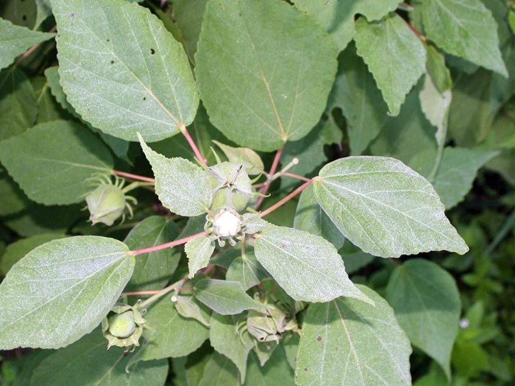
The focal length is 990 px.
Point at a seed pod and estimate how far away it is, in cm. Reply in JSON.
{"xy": [230, 187], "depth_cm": 52.8}
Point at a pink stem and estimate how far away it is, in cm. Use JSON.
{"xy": [167, 244], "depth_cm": 54.1}
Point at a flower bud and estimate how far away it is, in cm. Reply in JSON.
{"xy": [123, 327], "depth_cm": 54.6}
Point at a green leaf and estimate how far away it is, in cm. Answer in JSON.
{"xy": [260, 60], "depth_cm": 61.2}
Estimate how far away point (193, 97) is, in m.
0.59
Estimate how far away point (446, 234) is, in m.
0.52
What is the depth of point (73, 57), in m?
0.56
